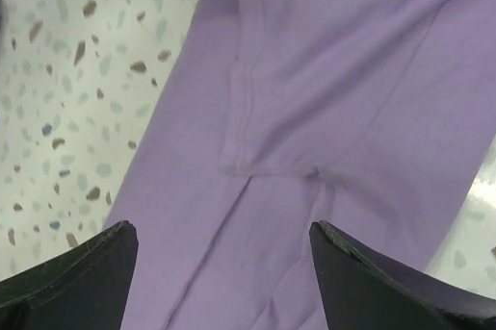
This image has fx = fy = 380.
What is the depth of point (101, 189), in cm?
37.9
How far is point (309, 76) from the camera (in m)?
0.29
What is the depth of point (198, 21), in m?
0.33
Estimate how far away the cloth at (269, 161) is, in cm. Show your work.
Physical span ≈ 25.2 cm
Endpoints: (154, 116), (446, 232)
Span in the image = √((446 − 154)² + (232 − 116)²) = 314 px
Depth = focal length × physical span ÷ span in the image = 380 × 25.2 ÷ 314 = 30.5 cm
